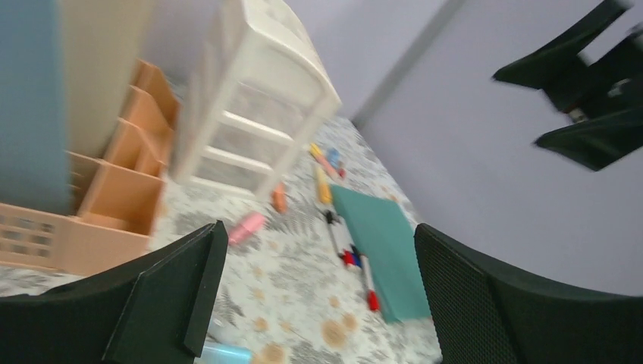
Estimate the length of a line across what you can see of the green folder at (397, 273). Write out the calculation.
True size ≈ 29.9 cm
Opposite edges: (363, 194), (417, 318)
Size in pixels = √((417 − 363)² + (318 − 194)²) = 135 px
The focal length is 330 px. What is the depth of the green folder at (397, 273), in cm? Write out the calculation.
Depth = focal length × true size / size in pixels = 330 × 29.9 / 135 = 73.1 cm
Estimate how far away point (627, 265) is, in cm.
67.6
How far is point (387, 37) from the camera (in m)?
0.904
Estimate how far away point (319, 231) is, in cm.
61.4
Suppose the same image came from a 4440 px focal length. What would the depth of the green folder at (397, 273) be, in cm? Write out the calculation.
Depth = focal length × true size / size in pixels = 4440 × 29.9 / 135 = 983.4 cm
